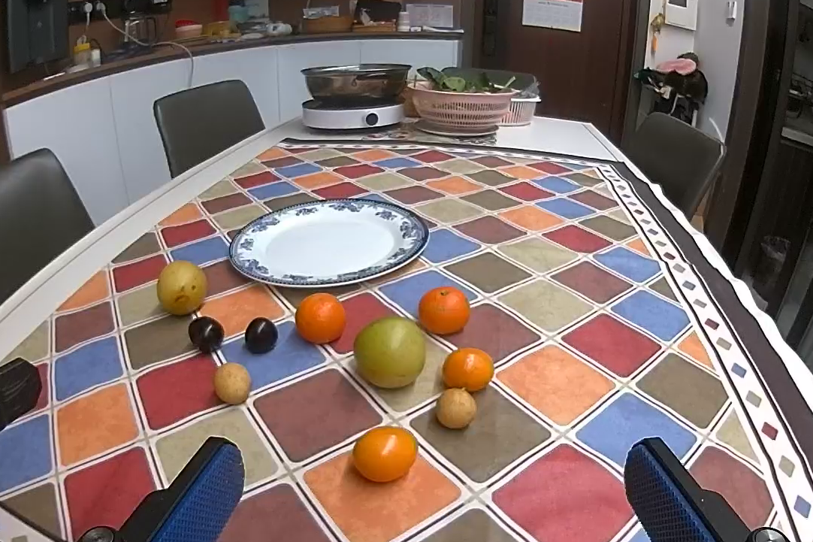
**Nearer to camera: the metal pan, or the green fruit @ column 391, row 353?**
green fruit

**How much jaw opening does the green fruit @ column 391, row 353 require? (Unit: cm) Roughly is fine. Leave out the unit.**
5

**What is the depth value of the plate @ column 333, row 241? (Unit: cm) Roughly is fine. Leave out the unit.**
50

